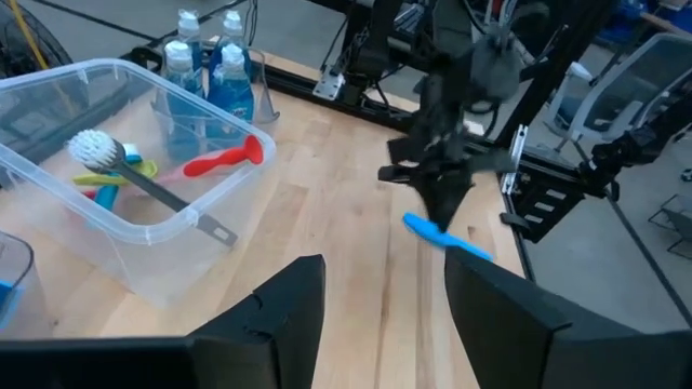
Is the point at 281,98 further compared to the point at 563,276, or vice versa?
the point at 563,276

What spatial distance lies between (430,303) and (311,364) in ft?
1.354

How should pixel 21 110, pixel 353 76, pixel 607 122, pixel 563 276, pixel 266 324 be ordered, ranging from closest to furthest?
1. pixel 266 324
2. pixel 21 110
3. pixel 353 76
4. pixel 563 276
5. pixel 607 122

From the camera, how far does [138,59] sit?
0.691 metres

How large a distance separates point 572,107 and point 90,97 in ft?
8.883

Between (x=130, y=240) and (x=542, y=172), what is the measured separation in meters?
0.830

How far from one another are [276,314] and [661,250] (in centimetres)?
326.6

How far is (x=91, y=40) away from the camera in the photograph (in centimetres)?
239.7

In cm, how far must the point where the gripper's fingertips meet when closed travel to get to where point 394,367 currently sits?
33.1

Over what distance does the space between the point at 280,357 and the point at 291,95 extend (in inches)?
30.51

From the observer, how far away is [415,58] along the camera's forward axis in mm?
454

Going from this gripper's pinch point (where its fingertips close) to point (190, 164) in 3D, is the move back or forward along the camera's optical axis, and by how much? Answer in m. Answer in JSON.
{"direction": "forward", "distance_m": 0.260}

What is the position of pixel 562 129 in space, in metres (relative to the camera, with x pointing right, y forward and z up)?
(1.500, 2.433, 0.482)

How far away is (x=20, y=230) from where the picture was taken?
389 millimetres

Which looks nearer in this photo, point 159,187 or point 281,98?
point 159,187

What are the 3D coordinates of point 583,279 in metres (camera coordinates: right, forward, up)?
(1.373, 2.029, -0.478)

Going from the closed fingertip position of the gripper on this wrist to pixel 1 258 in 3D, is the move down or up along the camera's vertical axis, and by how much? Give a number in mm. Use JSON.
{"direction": "down", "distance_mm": 32}

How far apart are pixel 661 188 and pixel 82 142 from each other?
167.13 inches

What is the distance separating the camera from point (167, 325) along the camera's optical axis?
0.359 metres

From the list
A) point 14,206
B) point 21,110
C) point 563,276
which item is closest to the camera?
point 21,110

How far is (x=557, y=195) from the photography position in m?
0.832

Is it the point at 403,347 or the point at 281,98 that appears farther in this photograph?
the point at 281,98

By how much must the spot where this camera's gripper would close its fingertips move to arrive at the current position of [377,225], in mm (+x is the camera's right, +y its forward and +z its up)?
(36, 445, -24)

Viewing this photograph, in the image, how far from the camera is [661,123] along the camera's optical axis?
2.342ft

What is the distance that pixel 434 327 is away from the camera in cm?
44.2

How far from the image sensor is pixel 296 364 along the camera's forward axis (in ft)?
0.239

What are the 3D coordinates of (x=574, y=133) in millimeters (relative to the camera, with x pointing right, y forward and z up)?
(1498, 2299, 427)
